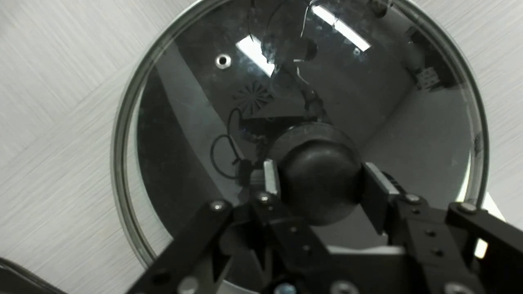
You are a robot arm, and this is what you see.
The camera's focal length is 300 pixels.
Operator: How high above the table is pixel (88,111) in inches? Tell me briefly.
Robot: Its height is 0.0 in.
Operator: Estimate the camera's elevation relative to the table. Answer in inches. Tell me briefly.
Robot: It's 12.8 in up.
